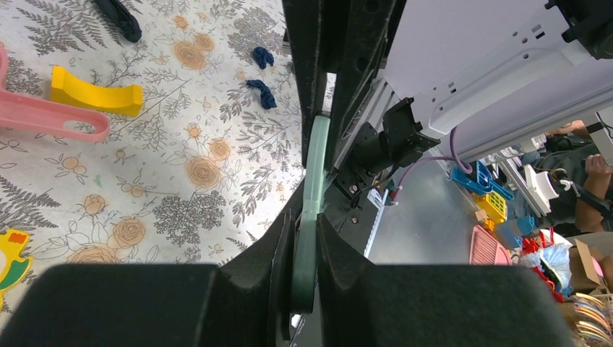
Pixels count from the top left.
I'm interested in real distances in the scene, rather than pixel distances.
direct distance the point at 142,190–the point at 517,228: 85 centimeters
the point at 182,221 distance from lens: 33 centimeters
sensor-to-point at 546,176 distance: 128 centimeters
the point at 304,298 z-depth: 11 centimeters
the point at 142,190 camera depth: 32 centimeters
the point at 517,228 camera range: 78 centimeters
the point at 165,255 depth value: 31 centimeters
